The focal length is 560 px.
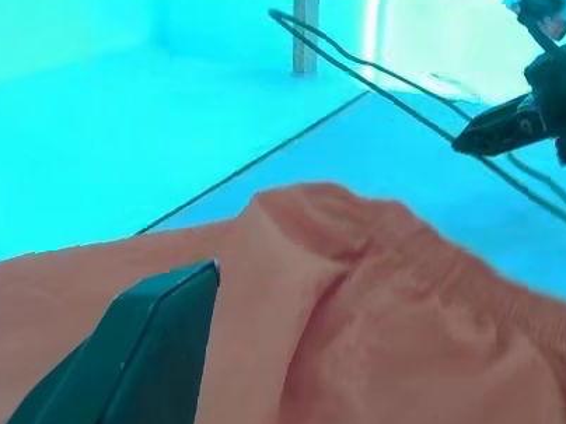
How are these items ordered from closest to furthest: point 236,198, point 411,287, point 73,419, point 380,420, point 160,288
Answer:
point 73,419
point 160,288
point 380,420
point 411,287
point 236,198

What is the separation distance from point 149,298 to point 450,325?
22.0 centimetres

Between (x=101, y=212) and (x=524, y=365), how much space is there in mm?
310

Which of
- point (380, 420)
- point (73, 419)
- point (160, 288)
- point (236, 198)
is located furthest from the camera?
point (236, 198)

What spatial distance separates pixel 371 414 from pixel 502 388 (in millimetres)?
60

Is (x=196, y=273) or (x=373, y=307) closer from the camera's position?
(x=196, y=273)

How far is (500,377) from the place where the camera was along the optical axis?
23.6 centimetres

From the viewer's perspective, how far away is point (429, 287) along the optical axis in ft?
0.975

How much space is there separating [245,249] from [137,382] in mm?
246

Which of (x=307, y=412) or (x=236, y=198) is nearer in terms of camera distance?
(x=307, y=412)

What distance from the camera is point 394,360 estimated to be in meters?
0.252

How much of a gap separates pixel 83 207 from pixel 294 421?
10.52 inches

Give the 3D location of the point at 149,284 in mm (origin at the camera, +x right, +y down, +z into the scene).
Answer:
(-20, 11, 87)

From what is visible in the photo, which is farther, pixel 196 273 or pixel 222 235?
pixel 222 235

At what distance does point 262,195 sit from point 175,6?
0.639 metres

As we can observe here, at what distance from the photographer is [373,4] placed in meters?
0.895

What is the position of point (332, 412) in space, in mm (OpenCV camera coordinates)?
(21, 85, 227)

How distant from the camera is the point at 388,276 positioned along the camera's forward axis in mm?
310

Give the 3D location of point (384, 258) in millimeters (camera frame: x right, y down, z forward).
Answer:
(61, 28, 326)

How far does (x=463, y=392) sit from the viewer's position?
0.230 metres

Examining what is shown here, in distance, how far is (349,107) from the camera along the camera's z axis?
2.287 feet

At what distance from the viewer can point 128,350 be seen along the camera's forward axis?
0.070 meters

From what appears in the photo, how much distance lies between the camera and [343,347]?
262 millimetres
